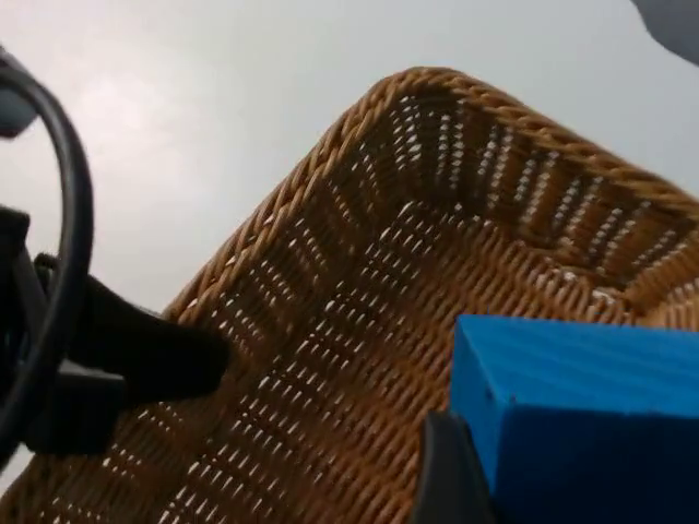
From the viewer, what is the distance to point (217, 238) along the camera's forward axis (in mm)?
472

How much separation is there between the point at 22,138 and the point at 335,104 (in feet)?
0.80

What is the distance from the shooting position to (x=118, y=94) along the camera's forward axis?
0.53 meters

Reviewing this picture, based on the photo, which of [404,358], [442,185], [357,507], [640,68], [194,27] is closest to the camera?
[357,507]

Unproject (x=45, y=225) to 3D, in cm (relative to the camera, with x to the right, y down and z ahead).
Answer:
(-21.9, -4.1, 48.6)

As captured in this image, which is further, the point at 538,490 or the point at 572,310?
the point at 572,310

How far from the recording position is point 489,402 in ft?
0.33

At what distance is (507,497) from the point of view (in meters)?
0.09

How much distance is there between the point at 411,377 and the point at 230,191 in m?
0.21

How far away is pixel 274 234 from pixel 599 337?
0.645ft

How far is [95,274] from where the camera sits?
1.531 ft

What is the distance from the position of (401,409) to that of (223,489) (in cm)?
9.8

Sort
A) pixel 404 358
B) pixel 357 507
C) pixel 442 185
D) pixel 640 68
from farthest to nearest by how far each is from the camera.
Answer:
pixel 640 68
pixel 442 185
pixel 404 358
pixel 357 507

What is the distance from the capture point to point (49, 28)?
1.856 feet

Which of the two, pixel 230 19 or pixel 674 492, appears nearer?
pixel 674 492

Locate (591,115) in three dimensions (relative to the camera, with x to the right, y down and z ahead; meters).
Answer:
(0.178, -0.122, 0.492)

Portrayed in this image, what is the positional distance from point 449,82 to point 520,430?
10.69 inches

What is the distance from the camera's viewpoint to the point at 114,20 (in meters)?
0.56

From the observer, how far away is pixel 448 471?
9.4 centimetres

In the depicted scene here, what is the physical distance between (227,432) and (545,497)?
271 millimetres

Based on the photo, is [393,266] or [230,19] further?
[230,19]

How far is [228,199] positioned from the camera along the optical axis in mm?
485

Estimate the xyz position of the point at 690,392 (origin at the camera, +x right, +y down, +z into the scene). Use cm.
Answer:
(5.1, 1.7, 10.0)
